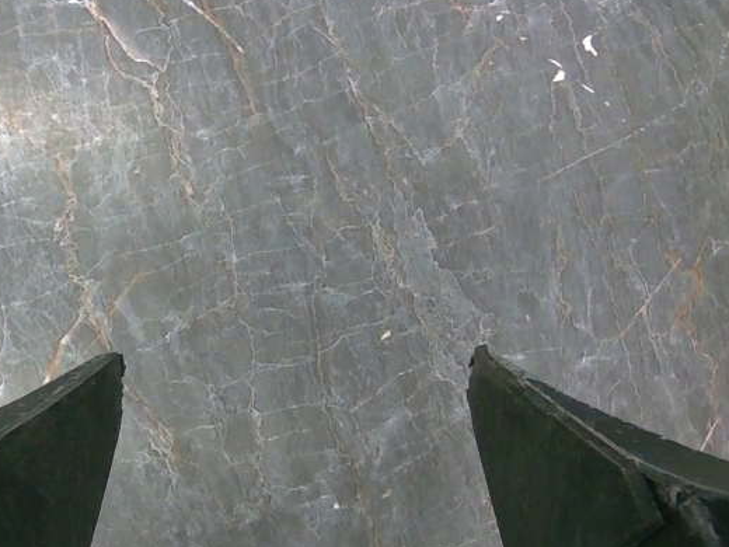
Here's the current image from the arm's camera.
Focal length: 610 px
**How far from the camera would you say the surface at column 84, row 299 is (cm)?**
Approximately 23.5 centimetres

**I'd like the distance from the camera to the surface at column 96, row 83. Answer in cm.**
Approximately 24.1 centimetres

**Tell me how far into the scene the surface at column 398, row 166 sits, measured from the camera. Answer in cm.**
Approximately 28.6 centimetres

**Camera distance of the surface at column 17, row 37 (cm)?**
Approximately 23.2 centimetres

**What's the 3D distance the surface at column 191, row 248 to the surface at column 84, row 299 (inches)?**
Approximately 1.9 inches

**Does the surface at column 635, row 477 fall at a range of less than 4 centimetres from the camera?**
No

